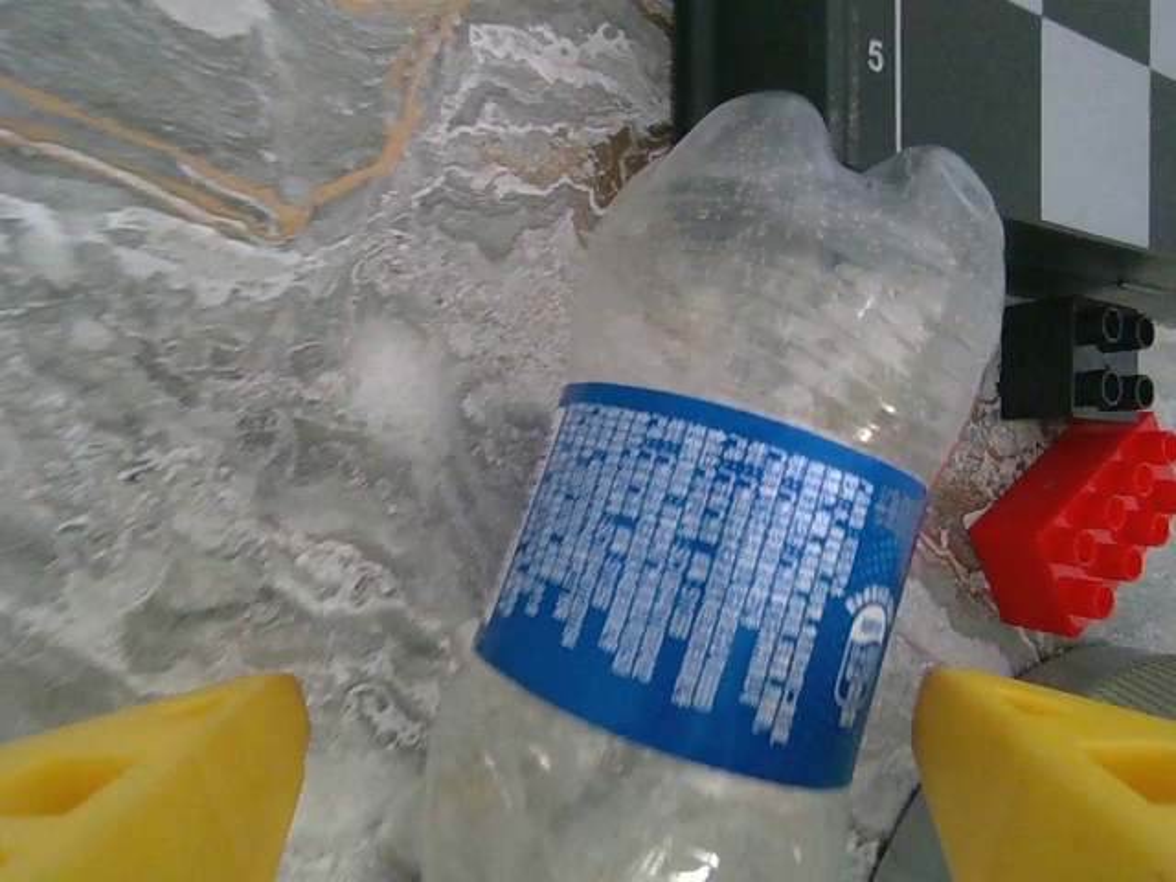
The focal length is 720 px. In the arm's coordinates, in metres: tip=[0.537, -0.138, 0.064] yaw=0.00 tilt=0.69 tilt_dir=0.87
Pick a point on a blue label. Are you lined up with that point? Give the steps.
Blue label: at (708, 565)
Going straight down, the gripper lands at: (607, 713)
Offset right in the picture ~ 0.007 m
Offset up in the picture ~ 0.020 m
Picture right, in the arm's axes = (cos(yaw), sin(yaw)) = (cos(0.00), sin(0.00)) = (1.000, 0.000)
Picture up, in the arm's axes = (-sin(yaw), cos(yaw)) = (0.000, 1.000)
Move = offset right * picture right + offset up * picture up = 0.007 * (1.000, 0.000) + 0.020 * (0.000, 1.000) = (0.007, 0.020) m
Target = tip + move = (0.537, -0.138) + (0.007, 0.020) = (0.544, -0.118) m
Length of the move = sqrt(0.007**2 + 0.020**2) = 0.021 m
Lined up (within 0.02 m)? 0.021 >= 0.02, so no
